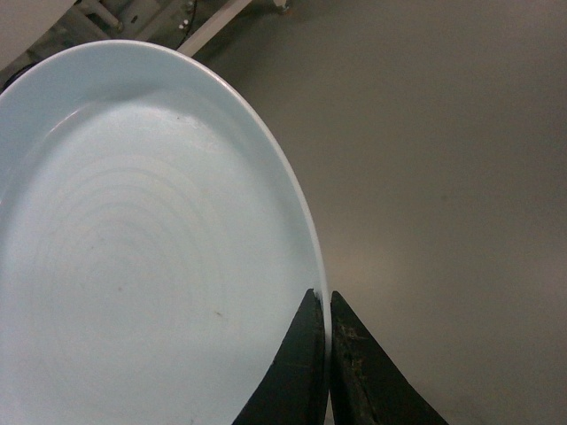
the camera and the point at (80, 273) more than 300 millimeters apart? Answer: no
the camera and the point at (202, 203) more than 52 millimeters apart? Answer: yes
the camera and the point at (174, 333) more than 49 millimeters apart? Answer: yes
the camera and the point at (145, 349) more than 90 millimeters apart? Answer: yes
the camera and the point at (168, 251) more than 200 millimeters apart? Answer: no
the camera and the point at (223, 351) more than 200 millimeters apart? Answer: no
